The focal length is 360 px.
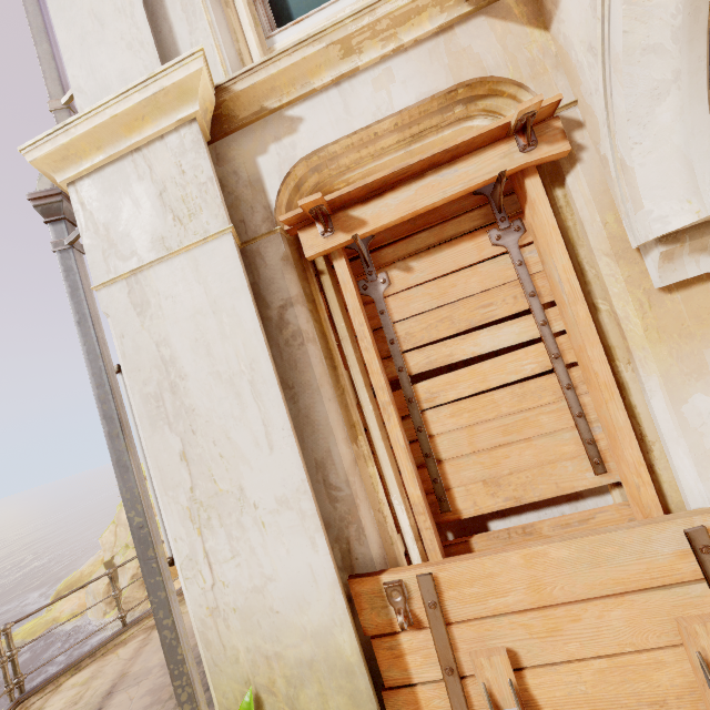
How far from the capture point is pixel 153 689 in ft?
13.9

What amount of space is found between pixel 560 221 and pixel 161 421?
104 inches

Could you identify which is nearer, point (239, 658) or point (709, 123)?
point (709, 123)

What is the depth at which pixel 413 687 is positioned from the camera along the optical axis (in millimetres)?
2035

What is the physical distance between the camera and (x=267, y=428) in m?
2.02

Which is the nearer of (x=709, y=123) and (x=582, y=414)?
(x=709, y=123)

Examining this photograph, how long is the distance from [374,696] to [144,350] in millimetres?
2371

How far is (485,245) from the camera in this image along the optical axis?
7.22 ft

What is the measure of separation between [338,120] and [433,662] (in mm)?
3243

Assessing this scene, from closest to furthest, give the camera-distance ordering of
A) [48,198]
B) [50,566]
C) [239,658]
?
[239,658] → [48,198] → [50,566]

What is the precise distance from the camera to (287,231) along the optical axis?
7.45 feet

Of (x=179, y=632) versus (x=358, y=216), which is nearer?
(x=358, y=216)

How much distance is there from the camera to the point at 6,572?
54688mm

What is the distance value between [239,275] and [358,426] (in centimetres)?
117

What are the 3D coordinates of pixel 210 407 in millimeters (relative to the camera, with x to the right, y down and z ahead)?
(-852, 310, 2090)

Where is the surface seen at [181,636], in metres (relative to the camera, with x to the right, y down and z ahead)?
(-1.15, 1.86, 2.34)

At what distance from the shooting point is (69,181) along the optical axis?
7.51 feet

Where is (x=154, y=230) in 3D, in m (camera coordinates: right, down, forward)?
(-1.22, -0.76, 2.17)

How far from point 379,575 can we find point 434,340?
4.73 feet

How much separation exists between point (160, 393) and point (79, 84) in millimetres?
2212

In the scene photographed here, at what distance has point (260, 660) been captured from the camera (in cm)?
202

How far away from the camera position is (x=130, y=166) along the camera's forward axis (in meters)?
2.21

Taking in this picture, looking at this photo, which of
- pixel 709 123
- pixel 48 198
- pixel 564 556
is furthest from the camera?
pixel 48 198
